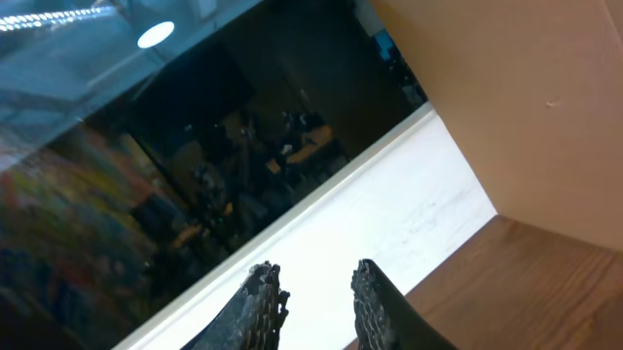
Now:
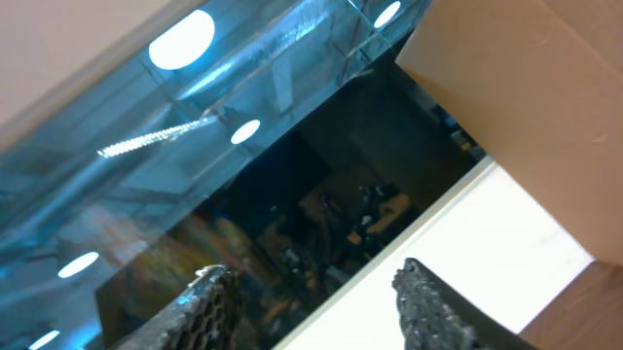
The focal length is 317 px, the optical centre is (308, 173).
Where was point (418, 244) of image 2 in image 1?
[344, 193]
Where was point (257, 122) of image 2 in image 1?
[171, 25]
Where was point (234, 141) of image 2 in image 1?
[141, 44]
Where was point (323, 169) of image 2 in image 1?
[247, 90]
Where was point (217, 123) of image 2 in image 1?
[118, 18]
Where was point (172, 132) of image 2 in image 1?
[49, 19]
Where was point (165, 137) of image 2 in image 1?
[39, 24]
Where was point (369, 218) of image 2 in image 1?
[290, 147]
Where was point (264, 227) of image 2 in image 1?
[176, 149]
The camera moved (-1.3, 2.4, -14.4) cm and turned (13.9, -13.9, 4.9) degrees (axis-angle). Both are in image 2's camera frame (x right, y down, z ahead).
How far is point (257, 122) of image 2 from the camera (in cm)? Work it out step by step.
Match in image 1: (171, 25)
Lens distortion: small
With the camera's turn undone = (171, 25) rotated by (-13.9, 13.9, -4.9) degrees = (254, 125)
Disparity in x = 254 - 257 = -3 px, too small to triangulate
Depth ≈ 282.2 cm
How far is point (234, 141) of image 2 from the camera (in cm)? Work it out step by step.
Match in image 1: (141, 44)
Lens distortion: small
With the camera's turn undone = (141, 44) rotated by (-13.9, 13.9, -4.9) degrees = (231, 144)
Disparity in x = 231 - 234 = -3 px, too small to triangulate
Depth ≈ 279.3 cm
